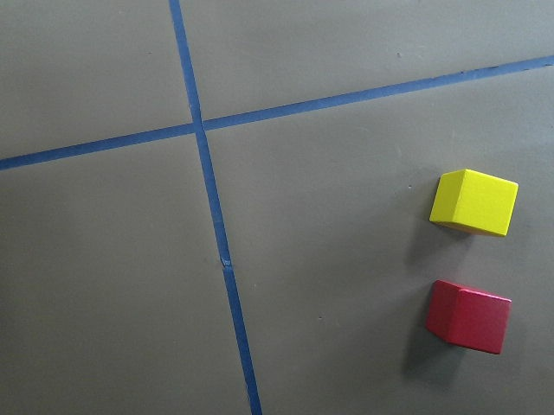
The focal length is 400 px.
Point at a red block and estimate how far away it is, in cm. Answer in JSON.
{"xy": [468, 317], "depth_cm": 34.2}
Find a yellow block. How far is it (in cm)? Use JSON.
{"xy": [473, 201], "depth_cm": 34.3}
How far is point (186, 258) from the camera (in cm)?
37.9
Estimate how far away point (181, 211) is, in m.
0.380
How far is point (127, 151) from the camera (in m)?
0.378
